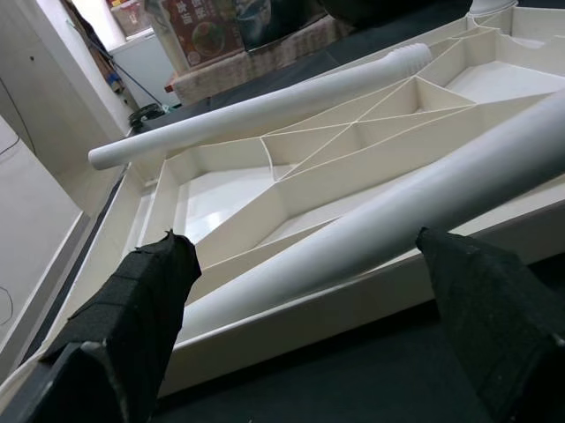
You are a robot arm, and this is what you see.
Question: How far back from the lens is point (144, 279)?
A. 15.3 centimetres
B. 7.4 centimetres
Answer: B. 7.4 centimetres

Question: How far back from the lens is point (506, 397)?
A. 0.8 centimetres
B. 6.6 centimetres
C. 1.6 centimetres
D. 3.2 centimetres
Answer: B. 6.6 centimetres

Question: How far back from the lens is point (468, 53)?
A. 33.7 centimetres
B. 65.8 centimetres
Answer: A. 33.7 centimetres

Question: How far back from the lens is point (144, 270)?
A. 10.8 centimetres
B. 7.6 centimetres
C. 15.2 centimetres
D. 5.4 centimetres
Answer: B. 7.6 centimetres

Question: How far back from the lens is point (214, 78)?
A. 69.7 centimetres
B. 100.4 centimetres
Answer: B. 100.4 centimetres

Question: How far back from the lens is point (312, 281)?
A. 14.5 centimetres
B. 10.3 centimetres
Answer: A. 14.5 centimetres

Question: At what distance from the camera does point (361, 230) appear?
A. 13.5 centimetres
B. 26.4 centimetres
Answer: A. 13.5 centimetres

